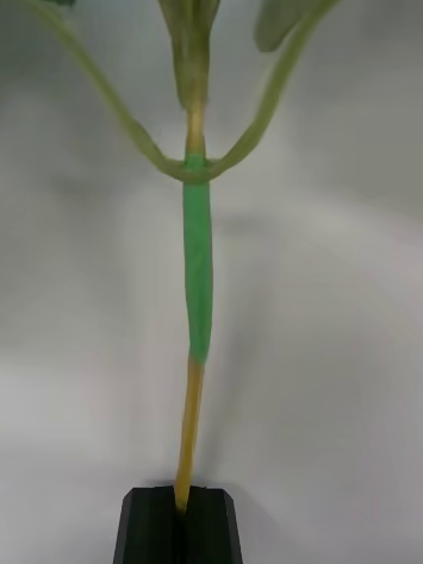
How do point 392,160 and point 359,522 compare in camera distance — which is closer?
point 392,160

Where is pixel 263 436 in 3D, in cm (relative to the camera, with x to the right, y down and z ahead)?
(1.2, 3.5, 10.8)

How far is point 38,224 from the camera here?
97 mm

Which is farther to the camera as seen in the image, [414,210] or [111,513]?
[111,513]

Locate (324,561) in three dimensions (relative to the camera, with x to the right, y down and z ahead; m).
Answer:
(0.027, 0.067, 0.115)

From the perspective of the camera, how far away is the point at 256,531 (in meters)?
0.114

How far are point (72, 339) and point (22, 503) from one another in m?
0.048

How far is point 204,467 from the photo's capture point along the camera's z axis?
0.363ft

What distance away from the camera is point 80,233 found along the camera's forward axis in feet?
0.318

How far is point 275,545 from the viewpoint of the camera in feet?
0.375

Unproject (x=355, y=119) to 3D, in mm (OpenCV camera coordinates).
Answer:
(27, -31, 88)

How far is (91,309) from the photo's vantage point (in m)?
0.101

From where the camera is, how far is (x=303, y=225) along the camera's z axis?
94mm

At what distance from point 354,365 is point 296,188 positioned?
0.040 m

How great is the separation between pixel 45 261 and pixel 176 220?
0.030 m

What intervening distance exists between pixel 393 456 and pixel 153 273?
6.7 cm

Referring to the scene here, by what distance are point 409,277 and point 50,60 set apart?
0.082 m

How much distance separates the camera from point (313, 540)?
0.114m

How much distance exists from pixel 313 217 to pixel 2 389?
8.0 cm

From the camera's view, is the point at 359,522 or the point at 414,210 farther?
the point at 359,522

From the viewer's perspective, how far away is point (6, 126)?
0.300 ft
